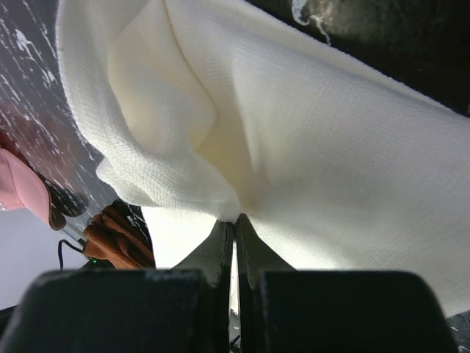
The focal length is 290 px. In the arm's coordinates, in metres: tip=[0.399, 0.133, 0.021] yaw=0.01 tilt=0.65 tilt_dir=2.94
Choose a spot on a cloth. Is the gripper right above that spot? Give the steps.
Cloth: at (219, 113)
Where the gripper would land: (238, 212)
Offset right in the image ≈ -0.011 m
Offset up in the image ≈ 0.054 m
Image right, in the arm's axes = (cos(yaw), sin(yaw)) = (cos(0.01), sin(0.01)) = (1.000, 0.010)
Image up, in the arm's axes = (-sin(yaw), cos(yaw)) = (-0.010, 1.000)
Move = offset right × image right + offset up × image up = -0.011 × (1.000, 0.010) + 0.054 × (-0.010, 1.000) = (-0.012, 0.054) m
New position = tip + move = (0.399, 0.133) + (-0.012, 0.054) = (0.387, 0.187) m
Length of the move = √((-0.012)² + 0.054²) = 0.055 m
Lined up (within 0.02 m)? 0.055 ≥ 0.02, so no
